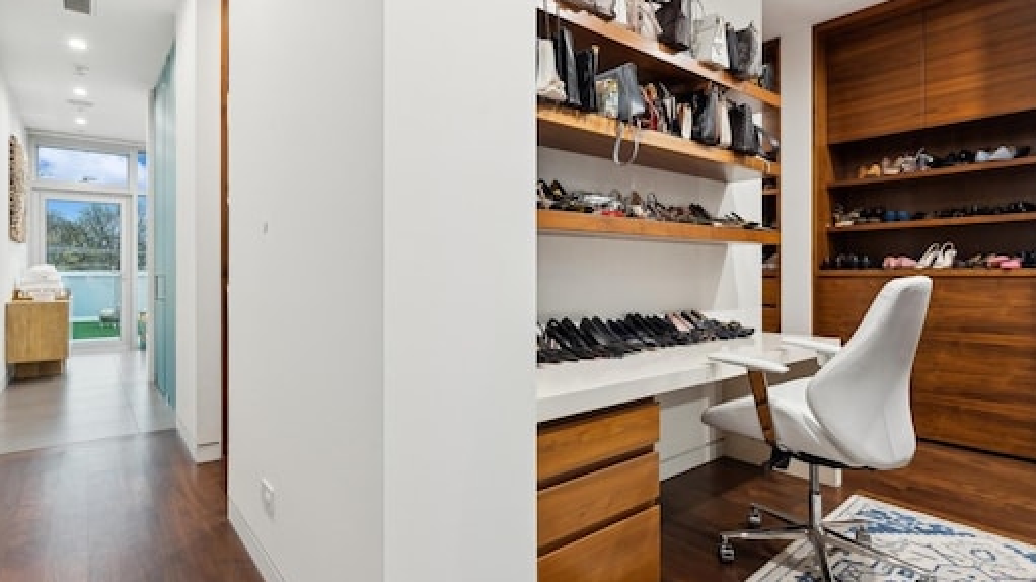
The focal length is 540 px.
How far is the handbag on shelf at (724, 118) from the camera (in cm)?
275.0
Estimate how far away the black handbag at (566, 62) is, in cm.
209.2
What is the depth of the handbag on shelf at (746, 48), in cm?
289.5
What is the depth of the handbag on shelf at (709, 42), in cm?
273.6
